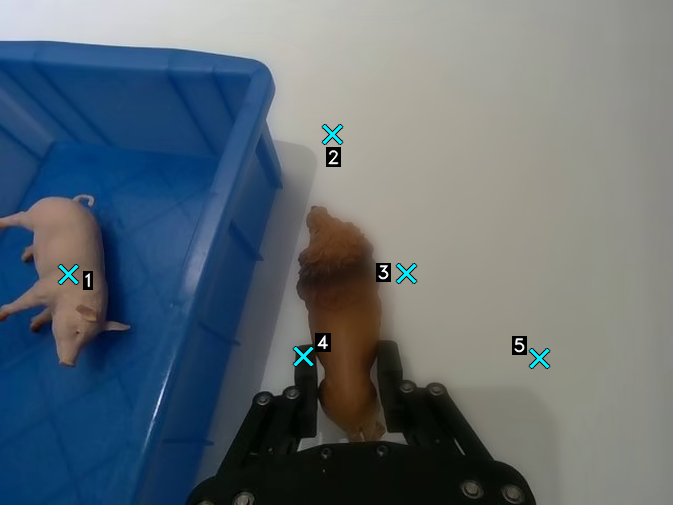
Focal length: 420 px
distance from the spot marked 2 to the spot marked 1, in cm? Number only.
16.6

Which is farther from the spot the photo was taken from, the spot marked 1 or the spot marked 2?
spot marked 2

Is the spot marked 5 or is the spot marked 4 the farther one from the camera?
spot marked 5

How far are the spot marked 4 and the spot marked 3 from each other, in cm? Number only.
8.3

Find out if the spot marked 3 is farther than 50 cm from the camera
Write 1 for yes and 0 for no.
0

